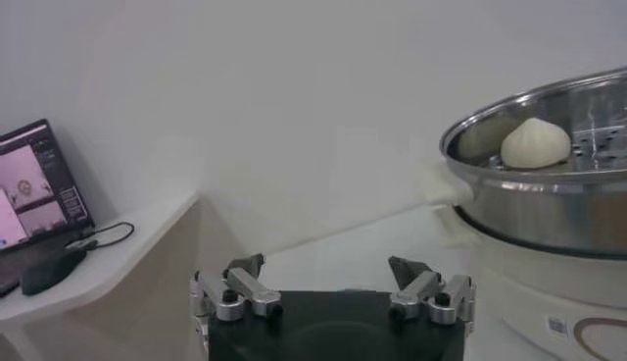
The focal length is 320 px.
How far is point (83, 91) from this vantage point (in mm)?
672

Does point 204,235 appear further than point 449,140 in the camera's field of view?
Yes

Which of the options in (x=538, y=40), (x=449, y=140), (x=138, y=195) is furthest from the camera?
(x=138, y=195)

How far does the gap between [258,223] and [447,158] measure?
49.9cm

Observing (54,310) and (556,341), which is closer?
(556,341)

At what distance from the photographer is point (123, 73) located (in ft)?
2.158

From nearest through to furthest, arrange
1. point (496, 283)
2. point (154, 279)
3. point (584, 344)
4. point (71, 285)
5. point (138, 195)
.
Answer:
point (584, 344) < point (496, 283) < point (71, 285) < point (138, 195) < point (154, 279)

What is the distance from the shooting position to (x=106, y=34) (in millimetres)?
636

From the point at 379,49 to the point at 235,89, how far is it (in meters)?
0.298

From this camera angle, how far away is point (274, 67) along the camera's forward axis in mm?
642

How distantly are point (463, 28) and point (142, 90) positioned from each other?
25.63 inches

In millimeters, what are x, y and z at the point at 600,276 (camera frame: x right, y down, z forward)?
(227, 75, 254)

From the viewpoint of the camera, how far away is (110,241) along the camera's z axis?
1.871 ft

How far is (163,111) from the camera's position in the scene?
0.679 metres

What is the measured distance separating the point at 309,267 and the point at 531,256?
1.420 feet

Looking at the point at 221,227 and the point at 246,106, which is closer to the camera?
the point at 246,106

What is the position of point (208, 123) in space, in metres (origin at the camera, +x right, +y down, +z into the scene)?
(-0.227, -0.124, 0.683)

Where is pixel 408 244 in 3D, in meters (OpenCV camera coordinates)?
(0.175, 0.118, 0.605)

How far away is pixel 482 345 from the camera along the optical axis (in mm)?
383

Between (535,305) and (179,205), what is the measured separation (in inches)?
23.40

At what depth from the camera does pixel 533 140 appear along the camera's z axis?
388 millimetres

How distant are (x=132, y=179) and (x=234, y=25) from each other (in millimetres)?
406

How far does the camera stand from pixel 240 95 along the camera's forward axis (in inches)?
26.08
